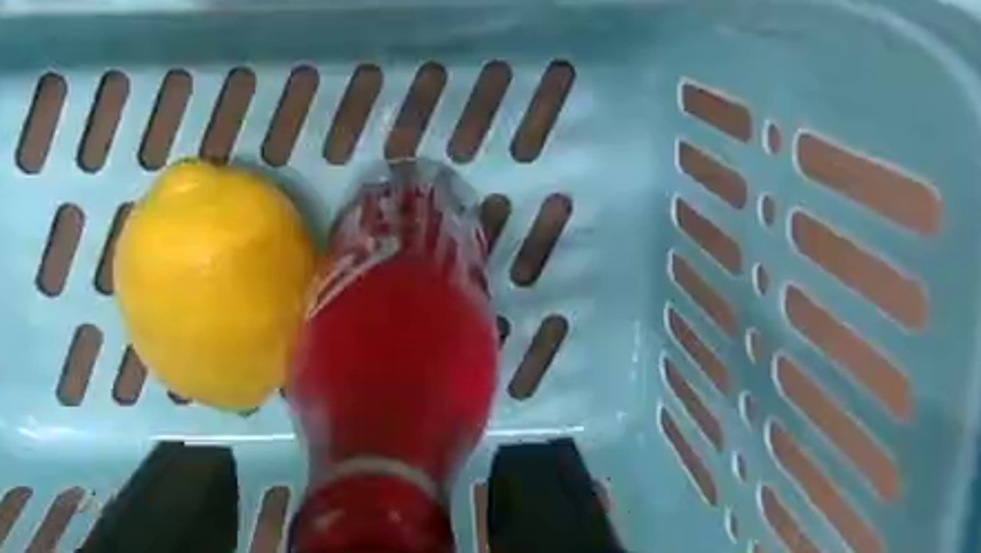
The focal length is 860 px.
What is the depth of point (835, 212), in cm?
18.8
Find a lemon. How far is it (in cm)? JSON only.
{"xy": [211, 285], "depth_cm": 25.8}
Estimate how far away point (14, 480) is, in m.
0.319
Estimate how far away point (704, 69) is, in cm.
25.6
